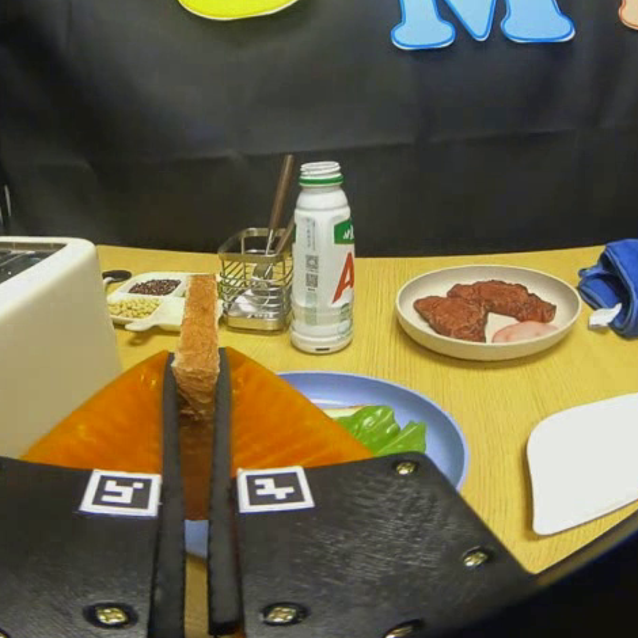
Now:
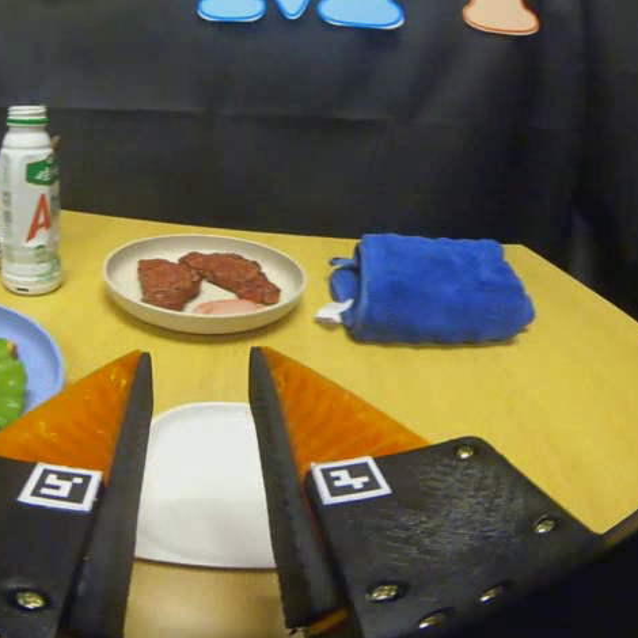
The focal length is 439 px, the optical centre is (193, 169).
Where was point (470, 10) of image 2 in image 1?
[624, 11]
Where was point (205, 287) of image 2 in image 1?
[489, 316]
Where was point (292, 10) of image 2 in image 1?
[480, 31]
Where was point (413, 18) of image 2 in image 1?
[580, 26]
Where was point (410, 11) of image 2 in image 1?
[577, 20]
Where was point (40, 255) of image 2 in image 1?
[343, 314]
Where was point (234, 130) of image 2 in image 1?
[452, 157]
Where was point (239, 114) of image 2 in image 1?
[455, 141]
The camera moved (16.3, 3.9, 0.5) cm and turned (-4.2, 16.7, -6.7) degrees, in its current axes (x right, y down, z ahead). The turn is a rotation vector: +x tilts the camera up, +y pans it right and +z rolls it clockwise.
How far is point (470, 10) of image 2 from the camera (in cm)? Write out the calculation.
Match in image 1: (624, 11)
Lens distortion: too large to triangulate
Depth ≈ 60.1 cm
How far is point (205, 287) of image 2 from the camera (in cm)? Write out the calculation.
Match in image 1: (489, 316)
Lens distortion: too large to triangulate
Depth ≈ 43.9 cm
